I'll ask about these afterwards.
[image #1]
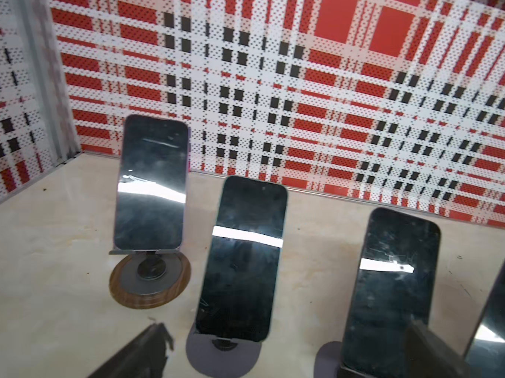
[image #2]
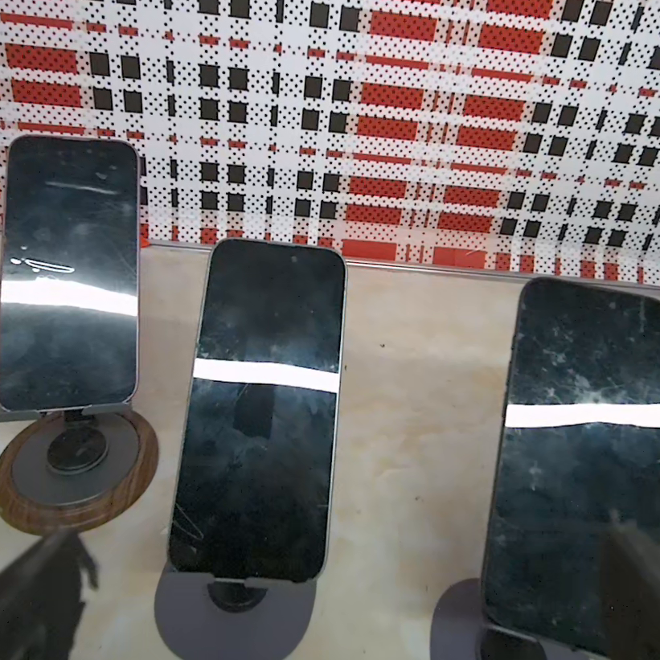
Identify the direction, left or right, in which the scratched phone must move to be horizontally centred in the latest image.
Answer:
Right.
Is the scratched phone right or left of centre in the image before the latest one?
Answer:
Right.
